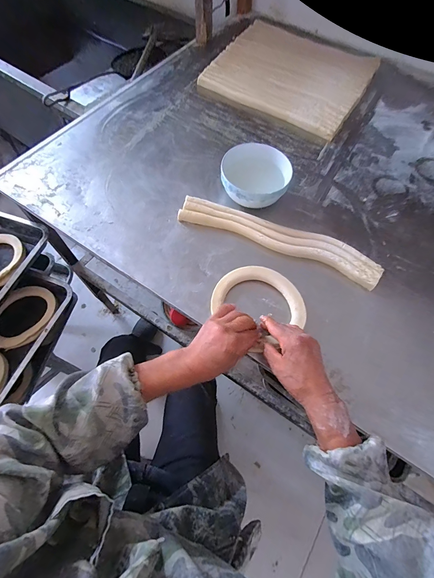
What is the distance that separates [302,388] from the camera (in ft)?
1.259

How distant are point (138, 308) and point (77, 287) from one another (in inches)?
31.15

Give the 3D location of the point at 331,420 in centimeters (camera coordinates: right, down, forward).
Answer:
(14.6, 16.8, 36.1)

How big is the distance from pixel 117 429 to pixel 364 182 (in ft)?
2.444

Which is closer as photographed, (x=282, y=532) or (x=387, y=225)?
(x=387, y=225)

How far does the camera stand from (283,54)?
937 millimetres

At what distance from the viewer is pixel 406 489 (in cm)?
69.6

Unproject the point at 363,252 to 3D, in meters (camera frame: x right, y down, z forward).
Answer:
(0.312, -0.077, 0.604)

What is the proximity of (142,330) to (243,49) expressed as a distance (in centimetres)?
116.2

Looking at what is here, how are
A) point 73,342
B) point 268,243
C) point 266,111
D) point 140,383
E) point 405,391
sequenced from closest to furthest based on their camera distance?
point 140,383
point 405,391
point 268,243
point 266,111
point 73,342

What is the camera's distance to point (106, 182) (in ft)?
2.223

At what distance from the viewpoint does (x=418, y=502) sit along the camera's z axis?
2.250 feet

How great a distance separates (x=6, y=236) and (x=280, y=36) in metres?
1.128

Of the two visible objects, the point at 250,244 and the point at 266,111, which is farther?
the point at 266,111

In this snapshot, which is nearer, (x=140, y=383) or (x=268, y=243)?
(x=140, y=383)

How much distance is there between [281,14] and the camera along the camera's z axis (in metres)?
1.140

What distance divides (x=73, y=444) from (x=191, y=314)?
0.264m

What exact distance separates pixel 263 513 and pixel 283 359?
3.207 feet

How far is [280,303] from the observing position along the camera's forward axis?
533 millimetres

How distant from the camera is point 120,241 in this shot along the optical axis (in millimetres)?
598

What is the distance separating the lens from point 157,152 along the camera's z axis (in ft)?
2.396

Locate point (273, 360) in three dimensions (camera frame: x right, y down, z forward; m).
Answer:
(0.085, 0.107, 0.427)

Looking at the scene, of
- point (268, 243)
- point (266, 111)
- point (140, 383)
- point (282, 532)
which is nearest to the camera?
point (140, 383)
